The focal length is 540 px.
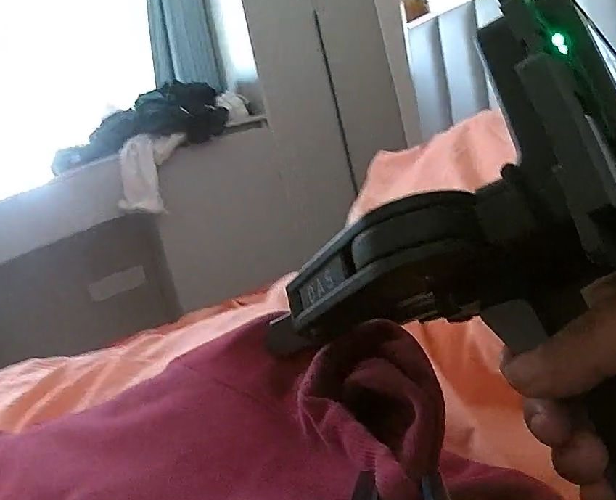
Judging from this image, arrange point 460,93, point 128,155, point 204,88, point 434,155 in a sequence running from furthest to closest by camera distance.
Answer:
point 204,88 > point 128,155 > point 460,93 > point 434,155

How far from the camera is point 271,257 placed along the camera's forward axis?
1.939 m

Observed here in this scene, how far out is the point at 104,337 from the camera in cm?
217.1

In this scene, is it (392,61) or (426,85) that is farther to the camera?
(392,61)

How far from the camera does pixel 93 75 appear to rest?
7.896ft

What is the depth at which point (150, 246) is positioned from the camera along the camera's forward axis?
2.095m

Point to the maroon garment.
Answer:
(163, 437)

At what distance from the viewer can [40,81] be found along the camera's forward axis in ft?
7.657

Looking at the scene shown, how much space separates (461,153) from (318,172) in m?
1.275

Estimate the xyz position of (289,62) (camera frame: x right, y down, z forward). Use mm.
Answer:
(-86, -695, 1934)

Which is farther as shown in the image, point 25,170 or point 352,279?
point 25,170

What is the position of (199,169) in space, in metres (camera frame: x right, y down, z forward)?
(-0.370, -0.280, 1.827)

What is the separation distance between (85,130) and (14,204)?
0.874 meters

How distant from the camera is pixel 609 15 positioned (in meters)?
0.900

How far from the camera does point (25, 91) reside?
2308 mm

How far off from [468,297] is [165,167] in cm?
173.0

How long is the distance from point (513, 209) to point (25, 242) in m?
1.787

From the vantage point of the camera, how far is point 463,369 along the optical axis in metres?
0.362
